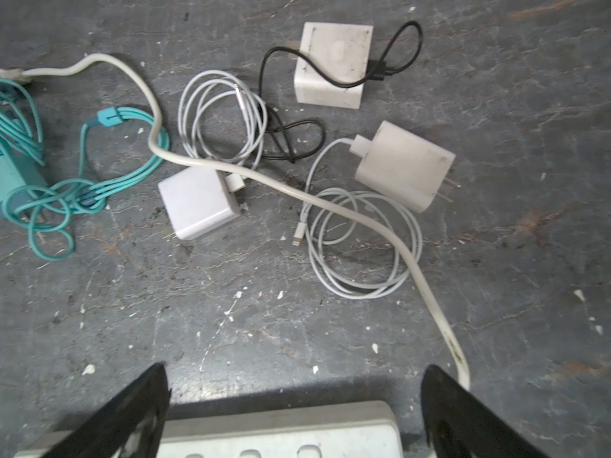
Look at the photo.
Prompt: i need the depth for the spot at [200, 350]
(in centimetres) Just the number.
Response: 22.0

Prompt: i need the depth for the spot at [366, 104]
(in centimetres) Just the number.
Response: 23.1

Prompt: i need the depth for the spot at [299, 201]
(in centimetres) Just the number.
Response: 22.7

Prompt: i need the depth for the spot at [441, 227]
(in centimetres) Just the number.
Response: 21.2

